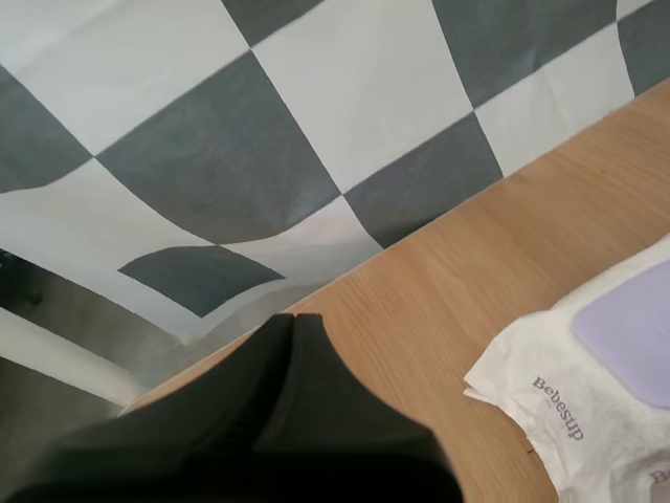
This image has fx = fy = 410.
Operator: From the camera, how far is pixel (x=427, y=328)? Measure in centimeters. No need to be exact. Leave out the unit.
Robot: 36
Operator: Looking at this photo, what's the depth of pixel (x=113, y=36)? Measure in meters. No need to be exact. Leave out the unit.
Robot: 0.29
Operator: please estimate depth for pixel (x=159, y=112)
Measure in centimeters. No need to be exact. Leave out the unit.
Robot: 33
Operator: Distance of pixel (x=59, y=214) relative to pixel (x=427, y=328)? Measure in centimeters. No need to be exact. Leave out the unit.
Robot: 34
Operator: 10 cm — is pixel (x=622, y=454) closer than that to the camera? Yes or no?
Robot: no
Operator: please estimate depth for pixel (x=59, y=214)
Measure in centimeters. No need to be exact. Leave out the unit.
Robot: 35
